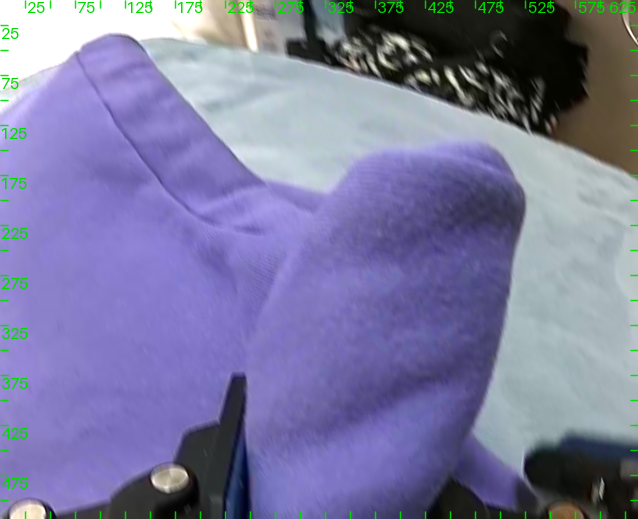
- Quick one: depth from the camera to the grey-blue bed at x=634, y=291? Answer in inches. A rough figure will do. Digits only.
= 11
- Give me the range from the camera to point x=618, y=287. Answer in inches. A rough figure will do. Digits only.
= 11
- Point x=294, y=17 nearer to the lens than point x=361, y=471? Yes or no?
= no
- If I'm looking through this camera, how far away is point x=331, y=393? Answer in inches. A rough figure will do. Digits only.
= 3
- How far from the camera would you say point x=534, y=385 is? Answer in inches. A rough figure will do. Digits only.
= 9
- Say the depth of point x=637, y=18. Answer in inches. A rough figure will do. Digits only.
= 27
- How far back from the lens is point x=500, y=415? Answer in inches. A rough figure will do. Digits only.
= 9
